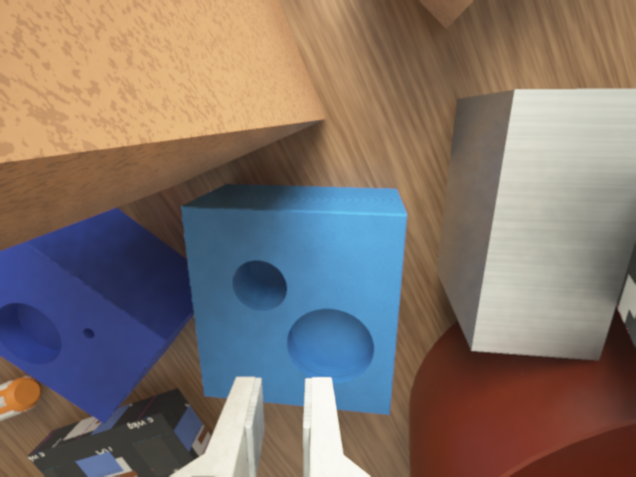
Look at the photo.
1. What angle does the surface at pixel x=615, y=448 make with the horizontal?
0 deg.
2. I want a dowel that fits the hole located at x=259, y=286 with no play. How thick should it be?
0.025 meters.
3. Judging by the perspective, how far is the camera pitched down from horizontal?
70 deg.
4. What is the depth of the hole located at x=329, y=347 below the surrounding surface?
0.011 meters.
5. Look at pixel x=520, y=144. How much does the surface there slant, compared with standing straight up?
90 deg.
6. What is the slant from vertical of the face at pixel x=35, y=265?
90 deg.
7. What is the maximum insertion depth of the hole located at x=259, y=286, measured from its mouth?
0.023 meters.
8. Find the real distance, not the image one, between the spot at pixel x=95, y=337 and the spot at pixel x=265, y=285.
0.081 meters.
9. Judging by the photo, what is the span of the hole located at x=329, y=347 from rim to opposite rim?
0.040 meters.
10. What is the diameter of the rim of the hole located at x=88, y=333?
0.006 meters.
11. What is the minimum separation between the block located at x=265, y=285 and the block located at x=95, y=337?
0.010 meters.
